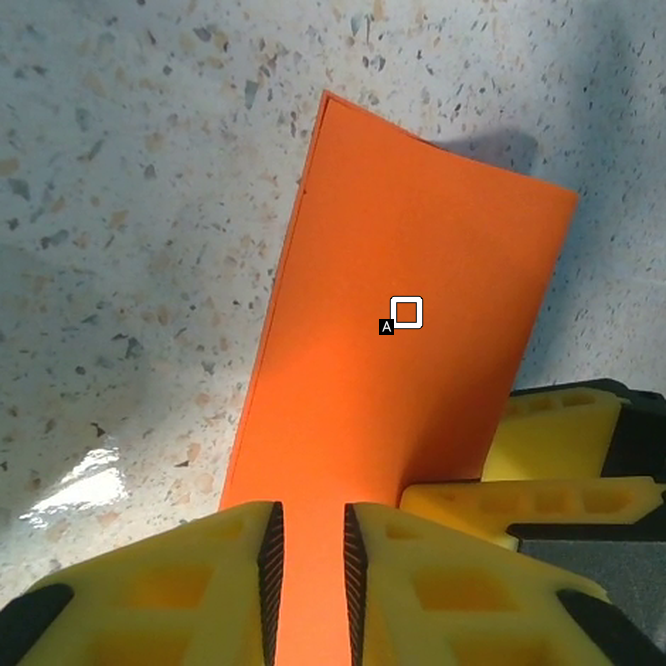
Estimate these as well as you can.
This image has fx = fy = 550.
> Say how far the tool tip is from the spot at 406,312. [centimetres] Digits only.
6.1
